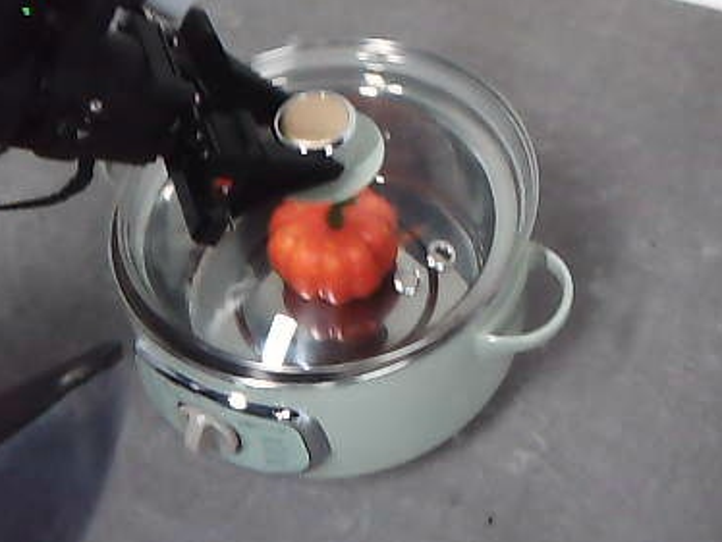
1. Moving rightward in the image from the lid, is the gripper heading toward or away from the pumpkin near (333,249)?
Away from
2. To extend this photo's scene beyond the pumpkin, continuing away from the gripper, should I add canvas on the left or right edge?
Left
